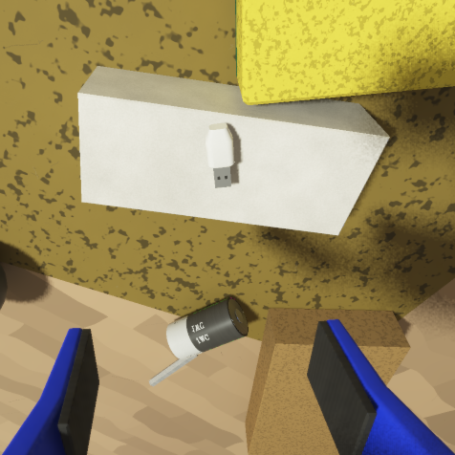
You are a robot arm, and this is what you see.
the driver bit at (169,370) sideways correction (millimeters): left: 8
end effector to the box at (272,151) axial (millimeters): 93
lateral and vertical fingertip move to the box at (272,151) (millimeters): right: 41 / up: 35
